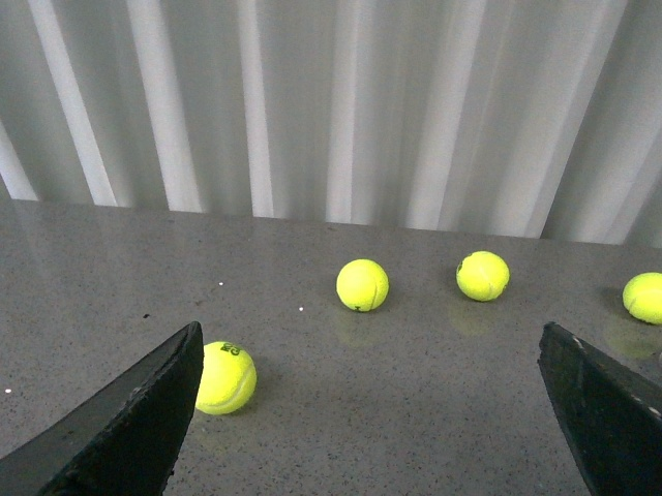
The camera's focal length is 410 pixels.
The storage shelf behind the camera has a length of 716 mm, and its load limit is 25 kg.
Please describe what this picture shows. Four yellow tennis balls rest on a dark, speckled surface in front of a pale grey curtain, with two dark gripper fingers visible in the foreground.
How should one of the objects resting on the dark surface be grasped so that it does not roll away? Centre the gripper over it and close both fingers evenly on opposite sides with gentle pressure.
What's the camera depth reading for the tennis ball seen at (227,378)? Use metres. Answer in JSON. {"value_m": 0.367}
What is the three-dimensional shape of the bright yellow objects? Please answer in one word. Sphere
How far from the camera would you say the surface at (423,51) is? Use metres. Answer in JSON. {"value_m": 0.603}
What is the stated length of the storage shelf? The stated length of the storage shelf is 716 mm.
Along the viewing direction, how far away is the surface at (272,183)? Use metres. Answer in JSON. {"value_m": 0.708}
How far off is the tennis ball seen at (227,378) from the surface at (288,106)? Use metres. Answer in JSON. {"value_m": 0.450}
